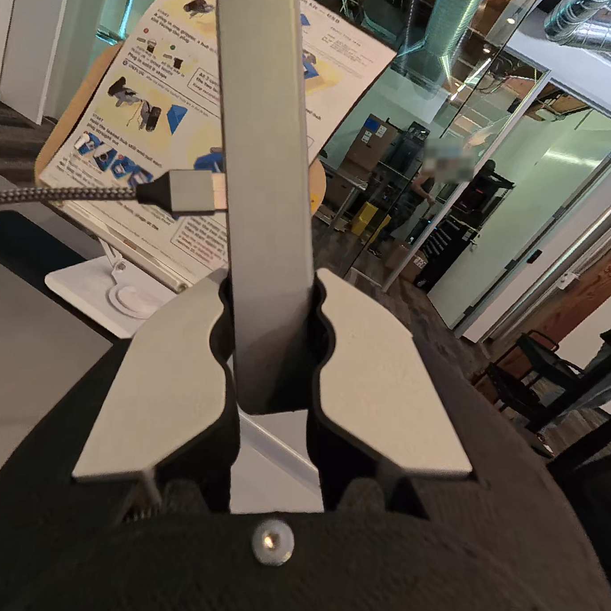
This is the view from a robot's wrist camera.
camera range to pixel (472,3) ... 3703 mm
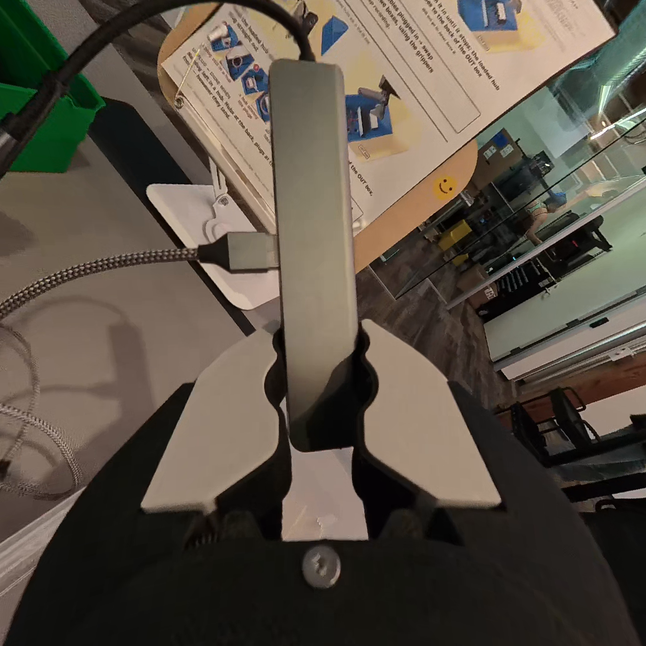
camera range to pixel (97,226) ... 383 mm
